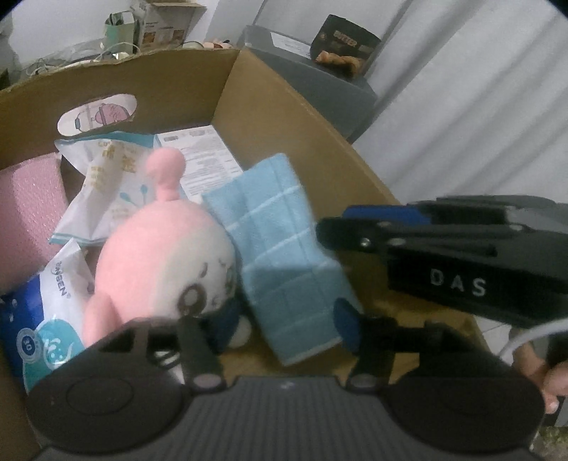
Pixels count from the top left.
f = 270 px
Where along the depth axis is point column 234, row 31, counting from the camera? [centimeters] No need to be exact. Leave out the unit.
106
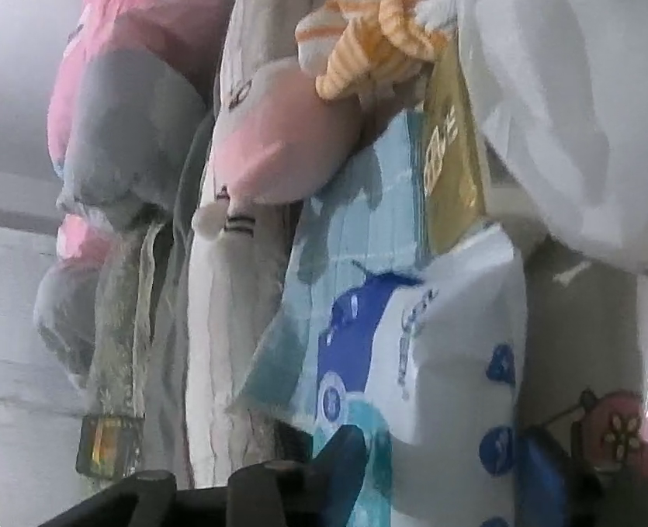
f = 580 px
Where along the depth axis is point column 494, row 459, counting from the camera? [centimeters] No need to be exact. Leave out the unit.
11
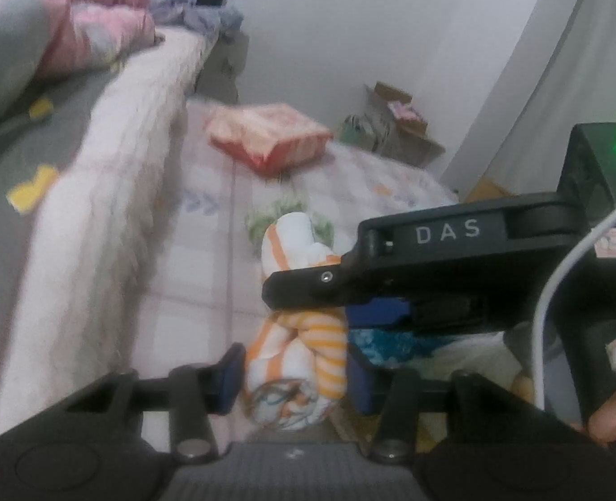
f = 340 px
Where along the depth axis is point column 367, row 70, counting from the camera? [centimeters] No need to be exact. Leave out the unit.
176
